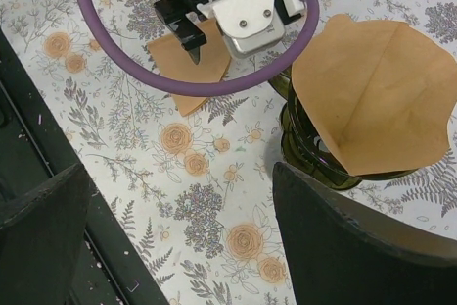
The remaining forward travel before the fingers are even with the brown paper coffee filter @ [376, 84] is 11.7 cm.
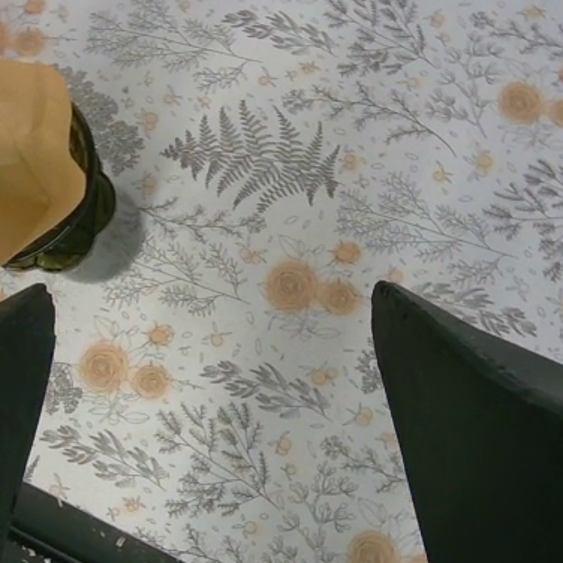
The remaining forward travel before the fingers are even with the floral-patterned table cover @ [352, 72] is 36.8 cm.
